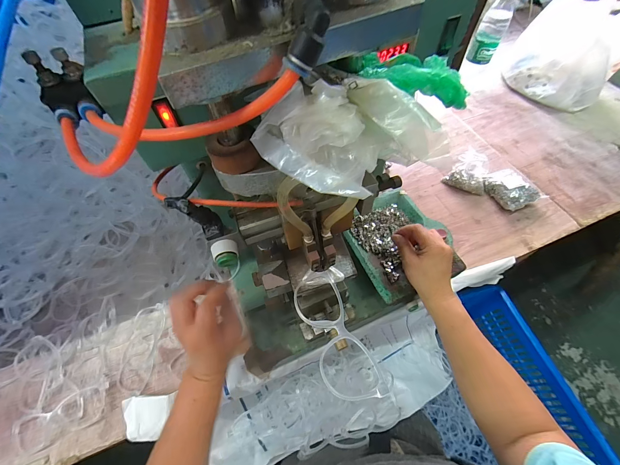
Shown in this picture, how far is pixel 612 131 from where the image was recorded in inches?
26.55

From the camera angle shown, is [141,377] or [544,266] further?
[544,266]

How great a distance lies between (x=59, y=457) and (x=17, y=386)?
0.459ft

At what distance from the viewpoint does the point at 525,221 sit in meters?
0.55

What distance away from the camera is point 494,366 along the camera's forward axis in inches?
13.51

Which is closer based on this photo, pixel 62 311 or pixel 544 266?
pixel 62 311

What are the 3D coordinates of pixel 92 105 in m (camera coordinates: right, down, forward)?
(-0.143, -0.084, 0.178)

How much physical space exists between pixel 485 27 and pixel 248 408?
1054 millimetres

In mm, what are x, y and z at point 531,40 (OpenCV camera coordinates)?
(582, -505, 712)

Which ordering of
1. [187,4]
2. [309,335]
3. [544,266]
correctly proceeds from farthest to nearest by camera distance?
[544,266], [309,335], [187,4]

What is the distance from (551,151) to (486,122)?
0.529 ft

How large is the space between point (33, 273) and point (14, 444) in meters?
0.25

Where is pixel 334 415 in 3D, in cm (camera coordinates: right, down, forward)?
(4.2, 31.9, 47.2)

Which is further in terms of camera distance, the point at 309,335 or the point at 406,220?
the point at 406,220

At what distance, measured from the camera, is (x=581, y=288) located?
118.1 cm

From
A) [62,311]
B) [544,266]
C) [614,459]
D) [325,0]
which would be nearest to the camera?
[325,0]

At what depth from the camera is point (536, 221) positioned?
0.55 meters

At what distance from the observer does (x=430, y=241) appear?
15.04 inches

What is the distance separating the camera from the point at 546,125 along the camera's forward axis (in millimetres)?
694

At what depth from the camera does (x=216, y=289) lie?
0.31 m

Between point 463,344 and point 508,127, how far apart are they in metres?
0.62

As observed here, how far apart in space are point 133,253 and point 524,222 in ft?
2.55

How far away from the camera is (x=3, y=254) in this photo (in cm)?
38.0
